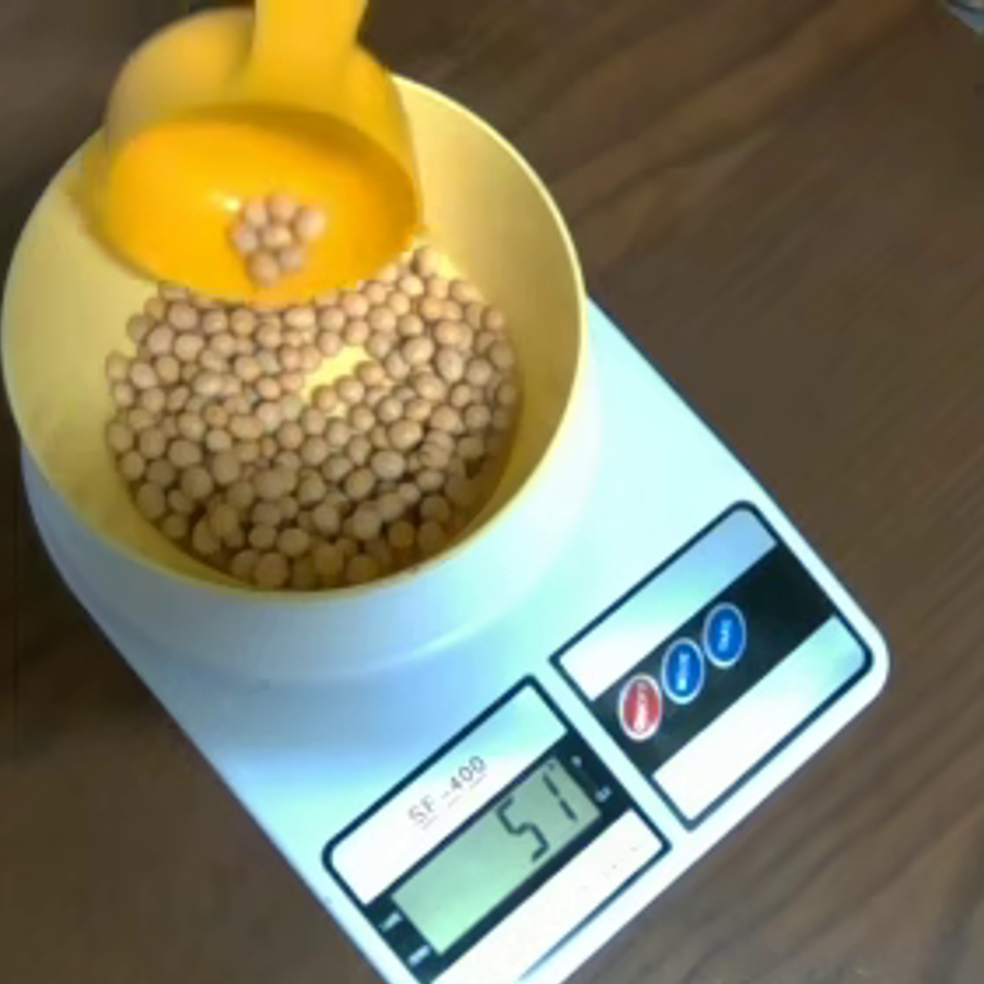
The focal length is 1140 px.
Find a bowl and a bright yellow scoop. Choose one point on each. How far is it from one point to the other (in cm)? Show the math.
Bowl: pixel (253, 632), depth ≈ 23.4 cm
Bright yellow scoop: pixel (253, 103), depth ≈ 22.5 cm
Difference in the image plane ≈ 10.5 cm
Depth difference = 23.4 - 22.5 = 0.9 cm
Distance = sqrt(difference in the image plane^2 + depth difference^2) = sqrt(10.5^2 + 0.9^2) = 10.5 cm
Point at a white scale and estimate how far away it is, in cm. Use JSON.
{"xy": [488, 789], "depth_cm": 27.8}
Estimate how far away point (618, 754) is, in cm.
28.4
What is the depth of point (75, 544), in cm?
23.2
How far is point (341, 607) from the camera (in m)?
0.23
